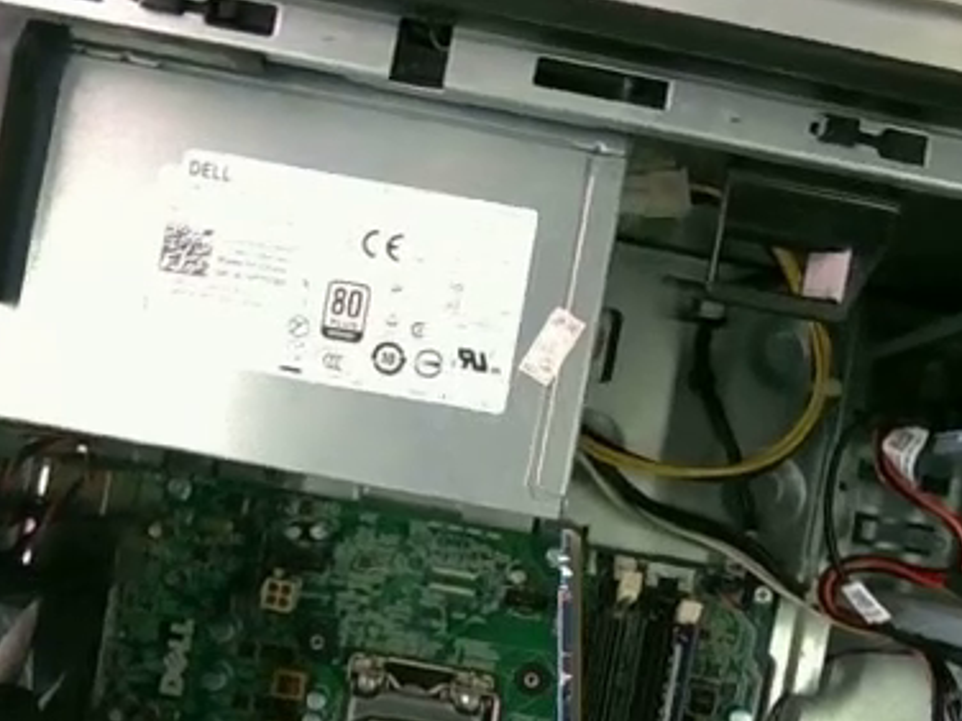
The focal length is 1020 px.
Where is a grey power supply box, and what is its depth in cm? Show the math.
Location: (298, 274)
Edge pixels: (34, 223), (592, 329)
Apparent size = √((592 - 34)² + (329 - 223)²) = 568 px
Physical size ≈ 11.5 cm
Distance = focal length · physical size / apparent size = 1020 · 11.5 / 568 = 20.7 cm
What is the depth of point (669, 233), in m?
0.343
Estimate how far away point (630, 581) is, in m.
0.335
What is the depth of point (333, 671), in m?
0.348
